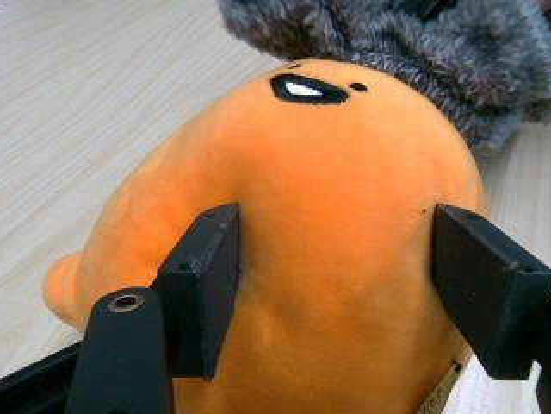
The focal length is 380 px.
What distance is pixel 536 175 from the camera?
21.6cm

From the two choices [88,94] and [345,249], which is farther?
[88,94]

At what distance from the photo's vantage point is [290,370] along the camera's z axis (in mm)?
82

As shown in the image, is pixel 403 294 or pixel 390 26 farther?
pixel 390 26

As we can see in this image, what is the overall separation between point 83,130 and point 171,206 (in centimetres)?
21.4

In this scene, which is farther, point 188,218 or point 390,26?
point 390,26

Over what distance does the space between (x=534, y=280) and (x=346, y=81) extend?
7.0 centimetres

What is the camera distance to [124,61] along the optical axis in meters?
0.337

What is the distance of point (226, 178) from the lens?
0.305 ft

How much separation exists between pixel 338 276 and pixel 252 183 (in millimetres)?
30

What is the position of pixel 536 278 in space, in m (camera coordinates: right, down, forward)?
(0.045, 0.012, 0.060)

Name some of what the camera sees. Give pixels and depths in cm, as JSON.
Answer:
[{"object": "orange plush toy", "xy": [326, 199], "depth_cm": 8.4}]

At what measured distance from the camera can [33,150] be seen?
259 millimetres

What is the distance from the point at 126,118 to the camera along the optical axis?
0.278 meters

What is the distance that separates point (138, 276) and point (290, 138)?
51 millimetres

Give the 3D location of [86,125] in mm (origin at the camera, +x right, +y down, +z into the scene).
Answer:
(-134, -58, 275)

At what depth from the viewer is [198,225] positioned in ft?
0.270

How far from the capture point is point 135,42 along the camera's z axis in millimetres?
361
